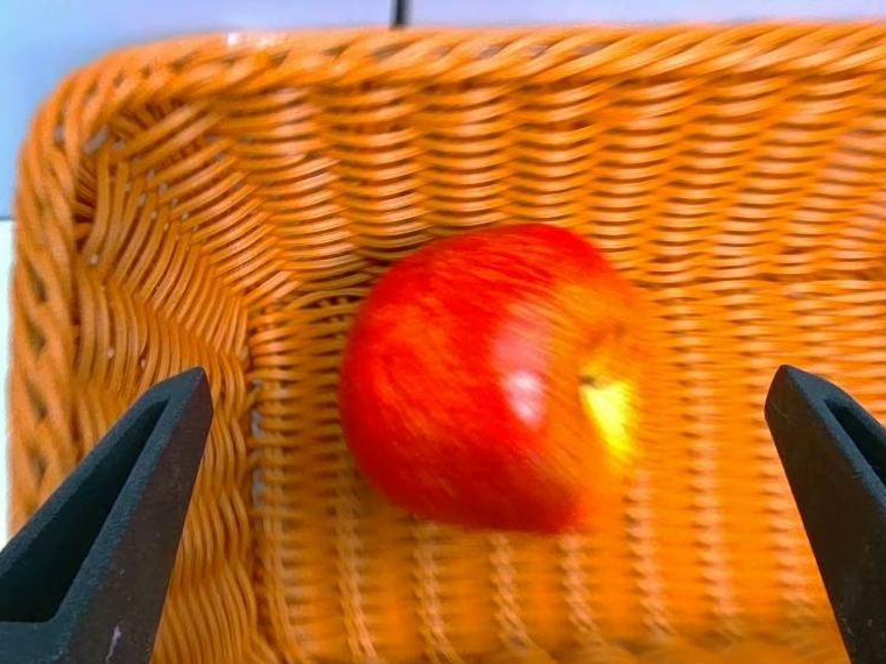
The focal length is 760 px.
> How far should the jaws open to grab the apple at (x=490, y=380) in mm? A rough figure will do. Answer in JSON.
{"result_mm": 76}
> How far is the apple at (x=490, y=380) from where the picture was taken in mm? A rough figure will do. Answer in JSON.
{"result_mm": 167}
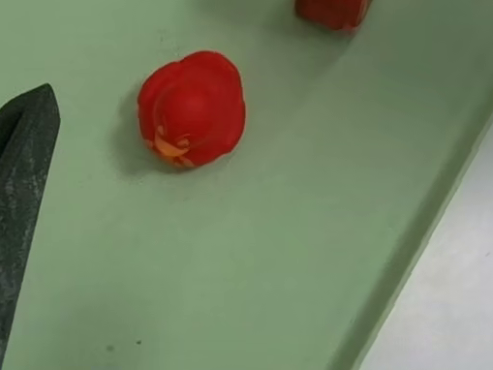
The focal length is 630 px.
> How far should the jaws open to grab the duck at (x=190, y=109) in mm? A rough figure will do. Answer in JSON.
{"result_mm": 45}
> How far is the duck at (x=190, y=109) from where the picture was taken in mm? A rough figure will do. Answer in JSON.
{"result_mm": 241}
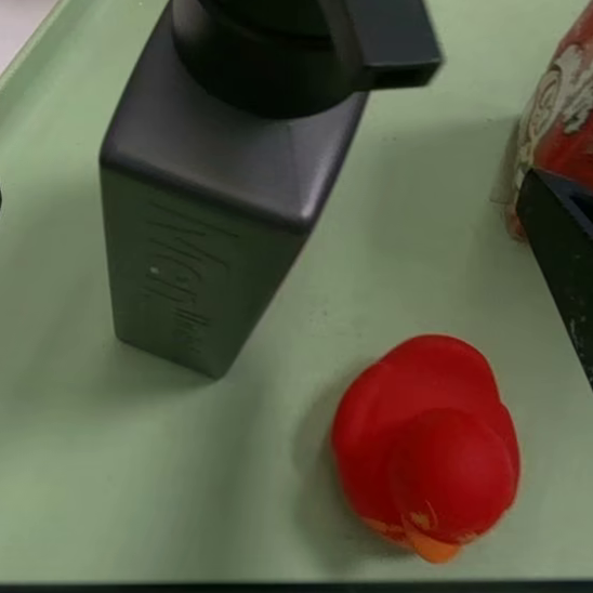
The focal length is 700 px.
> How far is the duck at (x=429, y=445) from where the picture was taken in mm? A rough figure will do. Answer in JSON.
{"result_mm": 147}
